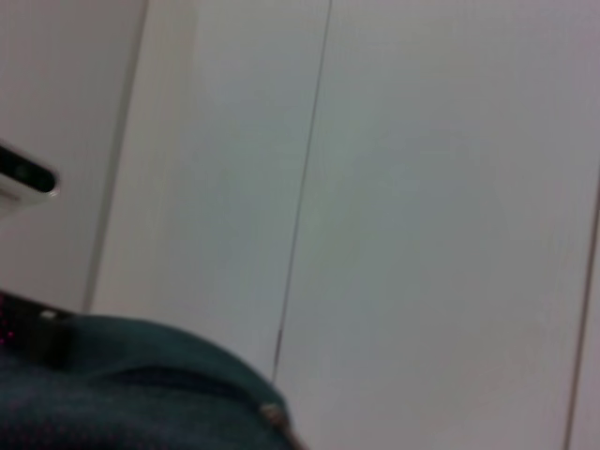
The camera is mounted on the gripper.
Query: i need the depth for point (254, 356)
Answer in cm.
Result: 79.7 cm
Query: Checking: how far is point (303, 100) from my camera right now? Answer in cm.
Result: 78.2 cm
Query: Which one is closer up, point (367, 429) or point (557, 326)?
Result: Point (557, 326)
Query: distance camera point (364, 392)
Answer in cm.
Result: 62.2 cm
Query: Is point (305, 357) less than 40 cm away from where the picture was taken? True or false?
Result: False
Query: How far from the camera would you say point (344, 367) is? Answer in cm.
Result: 65.2 cm
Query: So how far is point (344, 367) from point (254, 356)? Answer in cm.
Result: 18.7 cm
